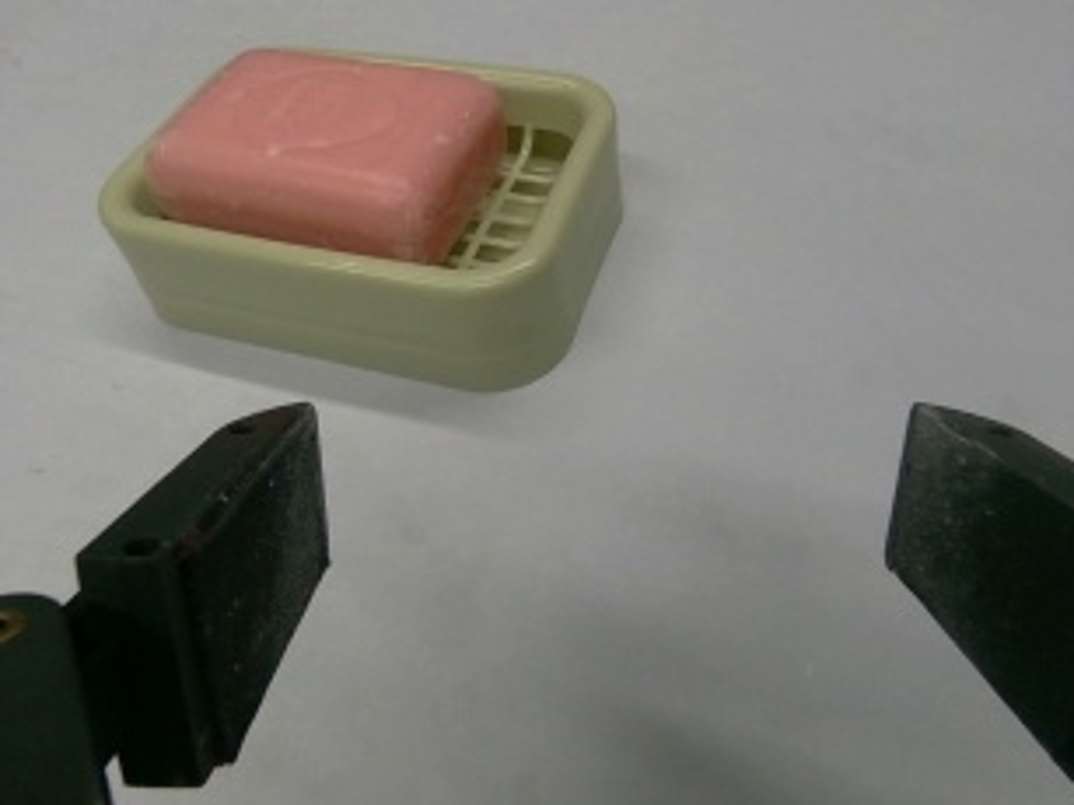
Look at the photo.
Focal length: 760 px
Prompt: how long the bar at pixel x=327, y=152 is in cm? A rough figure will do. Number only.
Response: 8

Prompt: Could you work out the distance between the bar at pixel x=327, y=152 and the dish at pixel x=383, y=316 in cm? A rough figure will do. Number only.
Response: 4

